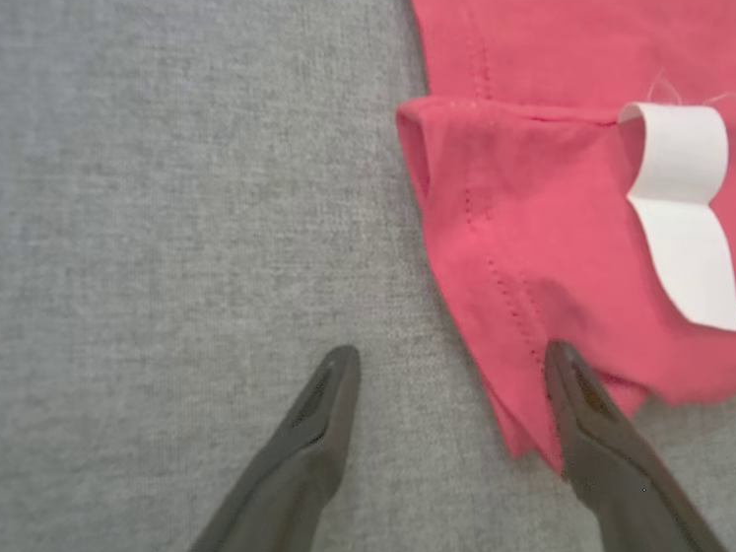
distance camera point 244,126
about 11.1 cm

what is distance of point 145,417 to the camera
about 9.4 cm

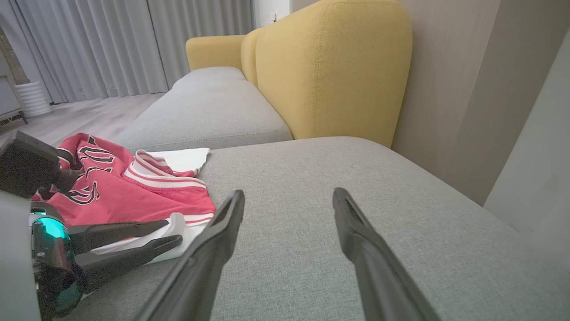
distance camera point 101,112
about 243.6 cm

what is distance of point 487,72 to the camera
about 45.6 cm

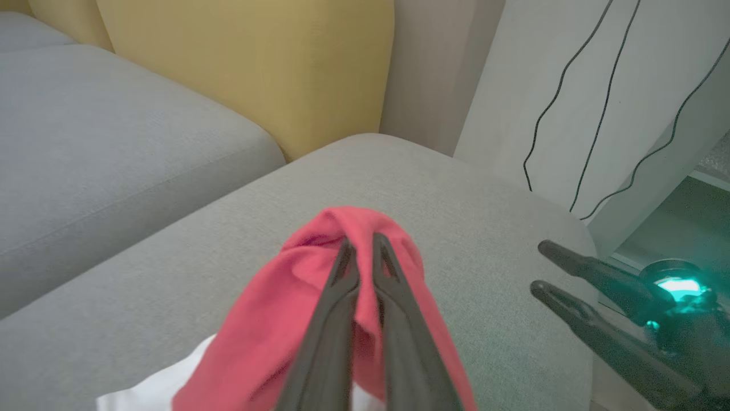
distance camera point 328,132
about 68.3 cm

what is distance of point 89,121 to the camera
about 54.4 cm

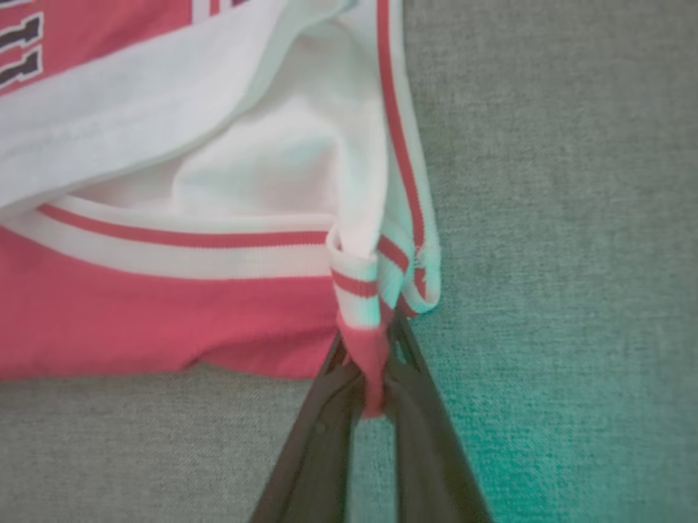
distance camera point 313,103
about 9.7 cm

what is distance of point 416,113 to the camera
about 11.0 cm

